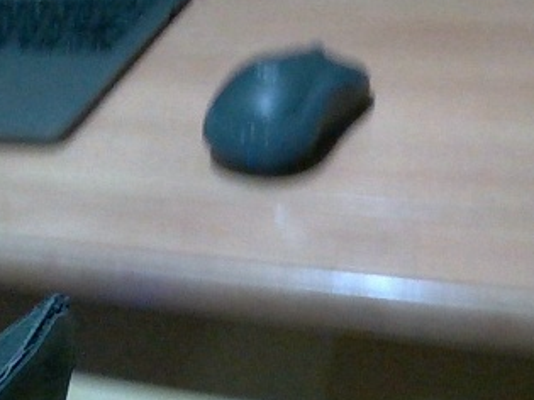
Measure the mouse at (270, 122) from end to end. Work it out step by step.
True span ≈ 7.5 cm
Endpoints: (227, 169), (335, 54)
Span in pixels = √((335 - 227)² + (169 - 54)²) = 158 px
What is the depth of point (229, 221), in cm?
28.6
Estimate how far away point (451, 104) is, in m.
0.347
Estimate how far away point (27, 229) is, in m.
0.290
